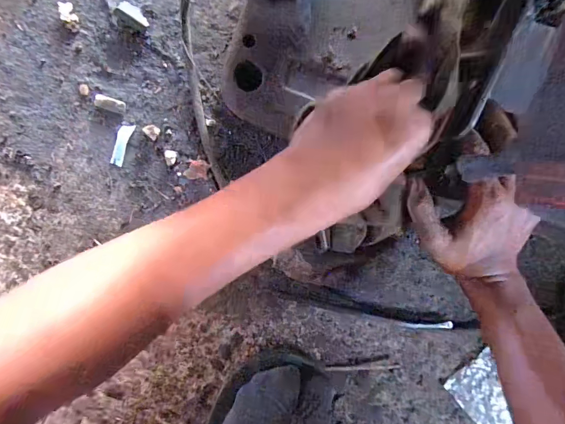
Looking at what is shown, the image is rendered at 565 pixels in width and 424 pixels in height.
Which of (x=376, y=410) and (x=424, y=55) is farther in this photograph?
(x=376, y=410)

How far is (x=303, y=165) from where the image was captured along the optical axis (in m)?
0.232

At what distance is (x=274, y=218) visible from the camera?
228 millimetres

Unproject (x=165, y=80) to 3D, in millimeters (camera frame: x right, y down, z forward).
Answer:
(-124, -139, 393)

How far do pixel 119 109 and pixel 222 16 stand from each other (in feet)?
0.479

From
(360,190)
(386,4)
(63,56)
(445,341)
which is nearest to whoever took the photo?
(360,190)

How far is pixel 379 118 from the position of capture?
24.1cm

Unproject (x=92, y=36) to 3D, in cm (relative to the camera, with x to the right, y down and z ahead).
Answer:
(-19.8, -18.3, 38.3)

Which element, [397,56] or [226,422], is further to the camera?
[226,422]

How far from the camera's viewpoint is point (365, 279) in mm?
424

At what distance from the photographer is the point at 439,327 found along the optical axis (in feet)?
1.444

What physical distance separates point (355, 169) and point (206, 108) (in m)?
0.218

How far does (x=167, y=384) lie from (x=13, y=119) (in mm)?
338

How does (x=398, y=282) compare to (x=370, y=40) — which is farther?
(x=398, y=282)

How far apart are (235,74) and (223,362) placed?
0.313 metres

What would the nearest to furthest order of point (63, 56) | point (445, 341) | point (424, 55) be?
point (424, 55)
point (63, 56)
point (445, 341)

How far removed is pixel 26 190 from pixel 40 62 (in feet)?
0.448

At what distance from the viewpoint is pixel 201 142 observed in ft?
1.310

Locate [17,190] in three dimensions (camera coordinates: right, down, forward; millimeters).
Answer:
(-288, -24, 401)

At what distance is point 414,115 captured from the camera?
252 millimetres

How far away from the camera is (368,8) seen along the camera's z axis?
32.7cm

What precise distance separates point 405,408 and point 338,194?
1.104ft

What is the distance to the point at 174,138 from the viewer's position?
15.67 inches
